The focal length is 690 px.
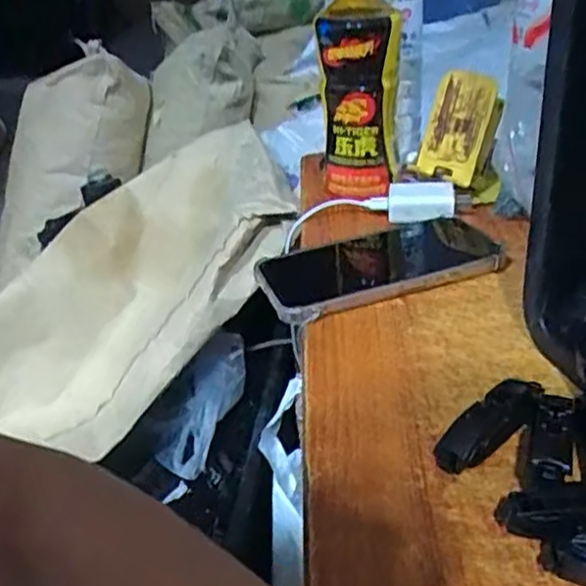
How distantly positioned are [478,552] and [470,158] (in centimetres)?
37.4

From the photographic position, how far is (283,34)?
174.7 centimetres

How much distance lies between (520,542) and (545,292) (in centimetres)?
14.7

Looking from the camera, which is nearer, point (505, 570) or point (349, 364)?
point (505, 570)

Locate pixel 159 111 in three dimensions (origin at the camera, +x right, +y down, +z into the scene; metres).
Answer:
(-0.283, -0.385, 1.492)

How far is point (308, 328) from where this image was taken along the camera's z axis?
0.442 meters

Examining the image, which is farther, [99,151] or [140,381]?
[99,151]

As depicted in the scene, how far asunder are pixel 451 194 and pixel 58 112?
3.732 ft

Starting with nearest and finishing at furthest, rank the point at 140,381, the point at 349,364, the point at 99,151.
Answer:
1. the point at 349,364
2. the point at 140,381
3. the point at 99,151

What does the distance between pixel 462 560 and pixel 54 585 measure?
0.517 ft

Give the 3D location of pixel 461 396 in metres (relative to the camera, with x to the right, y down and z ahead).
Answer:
(0.091, 0.056, 0.366)

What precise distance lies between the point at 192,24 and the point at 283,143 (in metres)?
1.365

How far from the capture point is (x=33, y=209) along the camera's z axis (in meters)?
1.528

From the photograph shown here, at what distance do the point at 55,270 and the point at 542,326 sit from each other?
24.10 inches

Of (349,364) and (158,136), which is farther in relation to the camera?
(158,136)

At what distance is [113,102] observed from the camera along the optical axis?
145.3 centimetres

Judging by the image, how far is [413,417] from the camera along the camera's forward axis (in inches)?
14.02

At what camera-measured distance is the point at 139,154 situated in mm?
1550

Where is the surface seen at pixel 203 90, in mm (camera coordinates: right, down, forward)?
(-176, -399, 1385)

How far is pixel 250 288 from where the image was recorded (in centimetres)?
75.3

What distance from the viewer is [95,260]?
33.04 inches

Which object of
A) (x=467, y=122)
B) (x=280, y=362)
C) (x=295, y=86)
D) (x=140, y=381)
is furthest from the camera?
(x=295, y=86)

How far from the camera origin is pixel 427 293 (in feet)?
1.495
